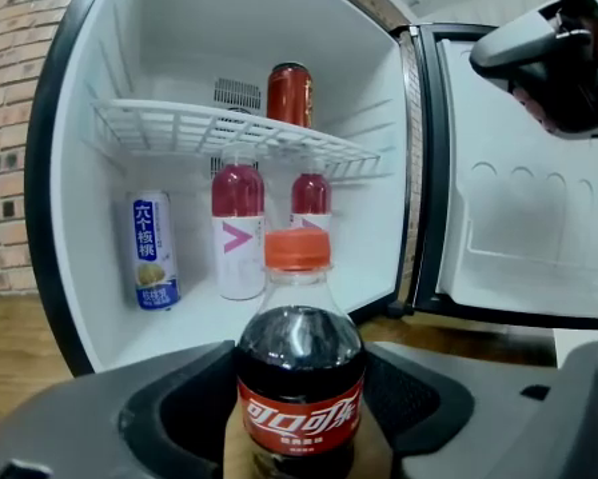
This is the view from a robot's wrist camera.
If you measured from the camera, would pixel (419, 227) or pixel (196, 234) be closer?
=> Pixel (419, 227) is closest.
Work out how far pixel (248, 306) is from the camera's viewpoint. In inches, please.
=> 9.3 inches.
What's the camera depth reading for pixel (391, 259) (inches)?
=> 11.9 inches or so.
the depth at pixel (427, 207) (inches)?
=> Somewhere near 9.9 inches.
